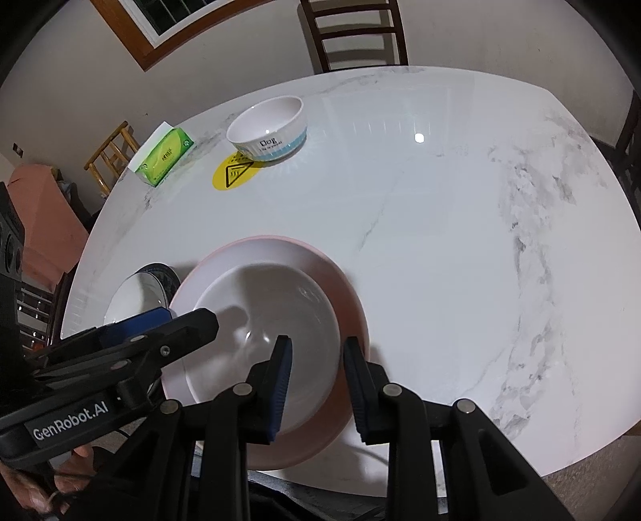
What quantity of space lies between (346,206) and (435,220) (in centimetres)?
9.5

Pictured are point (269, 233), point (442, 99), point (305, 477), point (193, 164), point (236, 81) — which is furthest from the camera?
point (236, 81)

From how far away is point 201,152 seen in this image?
0.414 meters

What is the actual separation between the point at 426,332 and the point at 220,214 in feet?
0.945

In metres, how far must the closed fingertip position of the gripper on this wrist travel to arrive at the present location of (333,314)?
0.019

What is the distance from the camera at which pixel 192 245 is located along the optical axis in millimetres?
305

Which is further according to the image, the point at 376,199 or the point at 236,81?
the point at 236,81

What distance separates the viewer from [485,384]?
152 mm

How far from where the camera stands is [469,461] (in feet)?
0.137

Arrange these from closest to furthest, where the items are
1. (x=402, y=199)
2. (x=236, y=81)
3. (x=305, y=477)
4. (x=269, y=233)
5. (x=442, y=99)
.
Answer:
(x=305, y=477), (x=402, y=199), (x=269, y=233), (x=442, y=99), (x=236, y=81)

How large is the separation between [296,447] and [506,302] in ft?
0.661

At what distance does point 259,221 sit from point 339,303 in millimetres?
188

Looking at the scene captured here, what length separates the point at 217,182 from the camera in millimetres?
345

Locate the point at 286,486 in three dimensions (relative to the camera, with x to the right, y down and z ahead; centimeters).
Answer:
(-2.9, 20.4, 17.4)

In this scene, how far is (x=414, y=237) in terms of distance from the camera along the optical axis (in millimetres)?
219

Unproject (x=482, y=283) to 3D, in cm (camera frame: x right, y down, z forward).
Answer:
(14.8, 0.5, 18.4)

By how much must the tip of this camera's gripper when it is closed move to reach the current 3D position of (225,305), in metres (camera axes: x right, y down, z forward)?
(-0.069, -0.016, 0.044)

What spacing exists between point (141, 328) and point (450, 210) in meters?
0.290

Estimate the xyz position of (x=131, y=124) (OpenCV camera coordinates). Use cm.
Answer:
(-114.0, -93.8, 96.7)

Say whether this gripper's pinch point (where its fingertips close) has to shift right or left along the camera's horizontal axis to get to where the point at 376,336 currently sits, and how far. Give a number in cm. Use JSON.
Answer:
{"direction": "right", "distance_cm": 4.9}

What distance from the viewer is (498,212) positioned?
0.660ft

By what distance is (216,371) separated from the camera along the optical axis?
165 millimetres

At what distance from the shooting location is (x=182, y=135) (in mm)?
413

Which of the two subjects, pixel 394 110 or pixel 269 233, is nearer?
pixel 269 233

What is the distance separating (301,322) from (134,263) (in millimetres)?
362

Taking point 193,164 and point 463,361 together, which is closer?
point 463,361

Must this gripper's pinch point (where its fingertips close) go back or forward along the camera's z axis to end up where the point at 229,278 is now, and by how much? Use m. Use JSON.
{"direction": "forward", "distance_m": 0.040}
